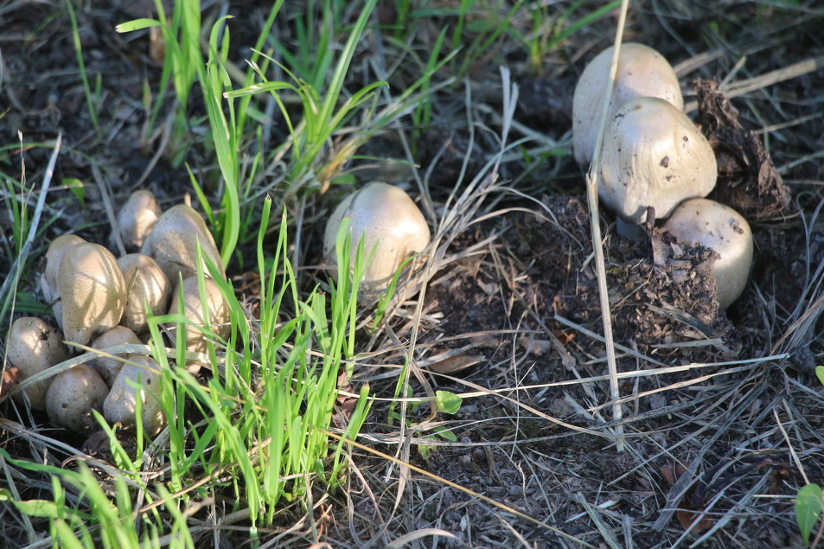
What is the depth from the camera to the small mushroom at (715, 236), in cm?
216.2
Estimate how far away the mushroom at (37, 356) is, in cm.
194.5
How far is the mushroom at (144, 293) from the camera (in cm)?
203.5
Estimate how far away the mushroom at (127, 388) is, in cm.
187.4
